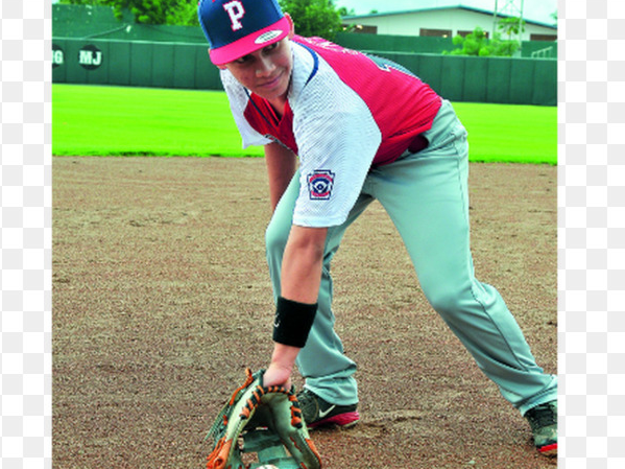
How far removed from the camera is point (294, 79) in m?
2.29

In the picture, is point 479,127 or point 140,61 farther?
point 140,61

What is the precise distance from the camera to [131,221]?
6.53 m

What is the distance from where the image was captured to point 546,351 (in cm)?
379

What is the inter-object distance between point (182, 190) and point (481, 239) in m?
3.03

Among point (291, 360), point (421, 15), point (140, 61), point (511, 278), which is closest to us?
point (291, 360)

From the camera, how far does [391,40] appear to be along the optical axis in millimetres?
37836

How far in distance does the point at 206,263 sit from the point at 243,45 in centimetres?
338

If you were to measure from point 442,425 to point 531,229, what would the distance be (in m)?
4.10

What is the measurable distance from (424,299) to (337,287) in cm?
50

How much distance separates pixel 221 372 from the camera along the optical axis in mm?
3474

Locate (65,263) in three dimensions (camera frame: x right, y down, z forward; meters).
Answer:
(-1.51, 0.18, 5.21)

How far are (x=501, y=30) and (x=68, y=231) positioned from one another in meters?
40.4

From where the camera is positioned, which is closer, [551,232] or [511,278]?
[511,278]

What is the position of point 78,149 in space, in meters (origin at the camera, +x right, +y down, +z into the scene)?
(-2.82, -1.02, 10.32)

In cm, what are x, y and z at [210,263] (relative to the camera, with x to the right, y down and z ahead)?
(-64, 18, 538)

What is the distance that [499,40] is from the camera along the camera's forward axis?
127 ft

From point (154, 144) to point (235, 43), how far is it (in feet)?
31.7

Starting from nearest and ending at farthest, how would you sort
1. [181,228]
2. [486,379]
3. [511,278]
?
1. [486,379]
2. [511,278]
3. [181,228]

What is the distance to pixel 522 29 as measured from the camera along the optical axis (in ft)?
132

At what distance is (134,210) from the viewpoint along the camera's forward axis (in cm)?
701

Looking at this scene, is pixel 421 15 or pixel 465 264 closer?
pixel 465 264

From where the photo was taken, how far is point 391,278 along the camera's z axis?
5102mm
